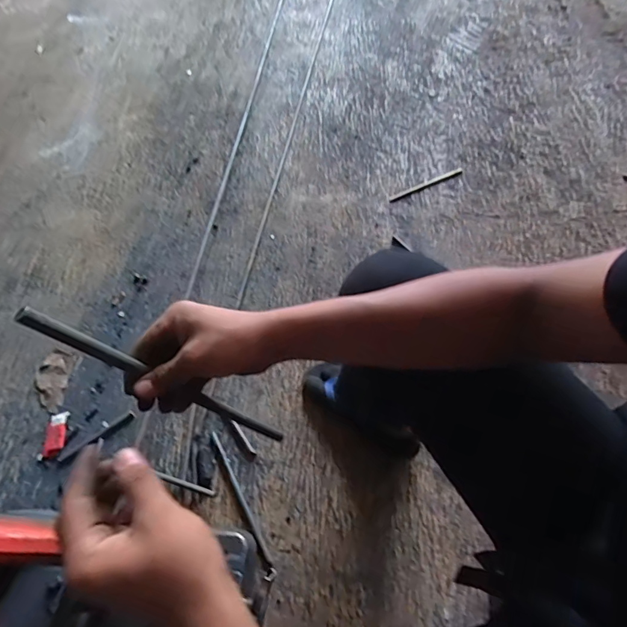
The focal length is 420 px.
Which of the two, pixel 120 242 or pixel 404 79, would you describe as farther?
pixel 404 79

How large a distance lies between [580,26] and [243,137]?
1242mm

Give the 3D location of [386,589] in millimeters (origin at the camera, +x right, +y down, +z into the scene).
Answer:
(120, 458, 696)

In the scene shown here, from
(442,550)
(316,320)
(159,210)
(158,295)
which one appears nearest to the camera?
(316,320)

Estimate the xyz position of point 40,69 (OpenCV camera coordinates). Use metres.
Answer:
(-1.032, -0.923, 1.565)

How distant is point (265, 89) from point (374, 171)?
53.1 centimetres

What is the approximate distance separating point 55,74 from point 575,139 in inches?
70.95

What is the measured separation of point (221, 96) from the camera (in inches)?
54.40

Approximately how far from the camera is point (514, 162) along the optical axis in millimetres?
1157

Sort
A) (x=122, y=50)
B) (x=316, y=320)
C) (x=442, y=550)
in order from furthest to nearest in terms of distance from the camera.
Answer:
(x=122, y=50), (x=442, y=550), (x=316, y=320)

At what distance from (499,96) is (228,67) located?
915 mm

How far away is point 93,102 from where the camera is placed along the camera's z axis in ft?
4.680

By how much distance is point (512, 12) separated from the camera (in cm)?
159.4

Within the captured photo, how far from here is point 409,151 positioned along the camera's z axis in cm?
119.8

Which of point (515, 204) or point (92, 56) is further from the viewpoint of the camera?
point (92, 56)

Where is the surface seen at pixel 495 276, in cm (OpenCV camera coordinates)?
(14.7, -3.0, 33.9)

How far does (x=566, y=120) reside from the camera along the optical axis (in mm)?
1228

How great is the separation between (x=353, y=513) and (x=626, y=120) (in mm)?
1327

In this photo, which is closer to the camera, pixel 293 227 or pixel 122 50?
pixel 293 227

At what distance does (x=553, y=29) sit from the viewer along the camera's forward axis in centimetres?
146.7

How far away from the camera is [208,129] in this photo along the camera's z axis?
130.7 centimetres

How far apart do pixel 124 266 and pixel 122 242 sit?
8.0 centimetres

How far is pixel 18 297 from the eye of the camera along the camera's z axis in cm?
102.5
